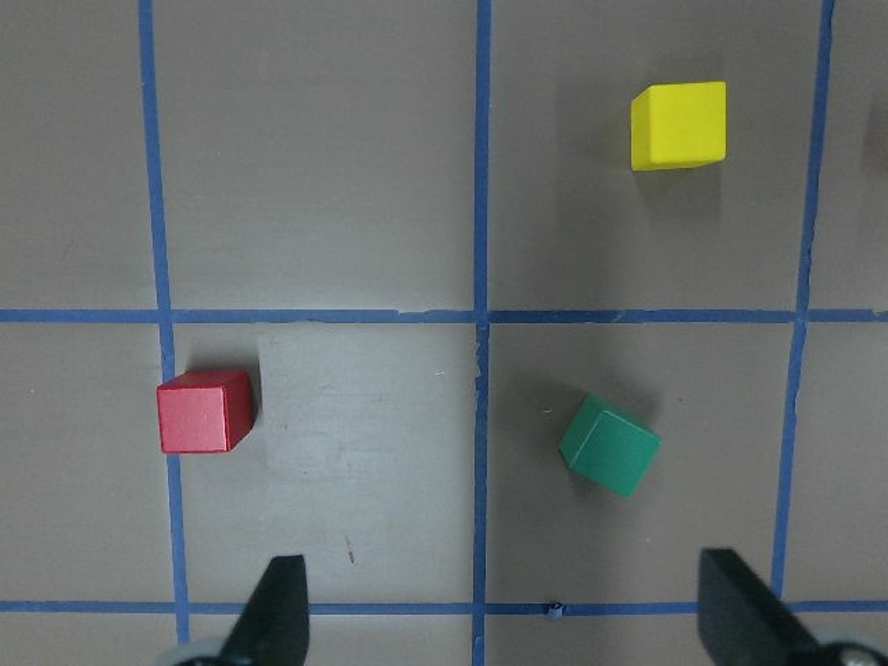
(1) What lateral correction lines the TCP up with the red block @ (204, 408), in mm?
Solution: 181 mm to the left to line up with the red block @ (204, 408).
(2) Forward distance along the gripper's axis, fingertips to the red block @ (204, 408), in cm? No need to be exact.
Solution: 28 cm along the approach axis.
